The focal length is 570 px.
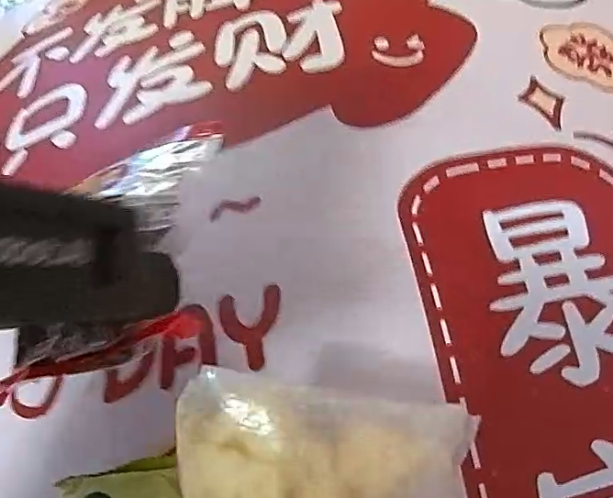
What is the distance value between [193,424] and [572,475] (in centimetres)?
10.7

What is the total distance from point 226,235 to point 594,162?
0.482ft

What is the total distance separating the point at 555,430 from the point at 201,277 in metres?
0.134

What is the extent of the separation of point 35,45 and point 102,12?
61 mm

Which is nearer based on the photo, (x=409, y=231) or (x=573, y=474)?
(x=573, y=474)

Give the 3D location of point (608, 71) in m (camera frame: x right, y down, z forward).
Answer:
(0.139, -0.094, 0.231)

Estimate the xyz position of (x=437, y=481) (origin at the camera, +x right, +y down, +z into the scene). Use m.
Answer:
(0.024, 0.041, 0.094)

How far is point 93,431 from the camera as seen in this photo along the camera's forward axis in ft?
0.593

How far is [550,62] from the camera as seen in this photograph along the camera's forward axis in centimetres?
24.1

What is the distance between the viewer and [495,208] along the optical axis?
19.6cm

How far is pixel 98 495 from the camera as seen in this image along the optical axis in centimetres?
14.7

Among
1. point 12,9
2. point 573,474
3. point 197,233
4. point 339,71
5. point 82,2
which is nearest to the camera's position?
point 573,474

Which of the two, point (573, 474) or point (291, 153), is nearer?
point (573, 474)

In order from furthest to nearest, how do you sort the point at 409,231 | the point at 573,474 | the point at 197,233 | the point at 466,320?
the point at 197,233 → the point at 409,231 → the point at 466,320 → the point at 573,474

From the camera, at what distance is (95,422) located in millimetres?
182

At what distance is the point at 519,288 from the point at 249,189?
11.2cm

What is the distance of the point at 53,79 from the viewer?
1.135 ft

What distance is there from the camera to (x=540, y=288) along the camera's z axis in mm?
174

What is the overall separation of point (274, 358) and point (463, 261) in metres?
0.071

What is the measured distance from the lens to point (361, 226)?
0.204m

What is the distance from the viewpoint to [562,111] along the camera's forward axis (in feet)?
0.722

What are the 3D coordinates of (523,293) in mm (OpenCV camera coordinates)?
(71, 12, 174)

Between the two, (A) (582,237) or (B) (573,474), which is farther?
(A) (582,237)
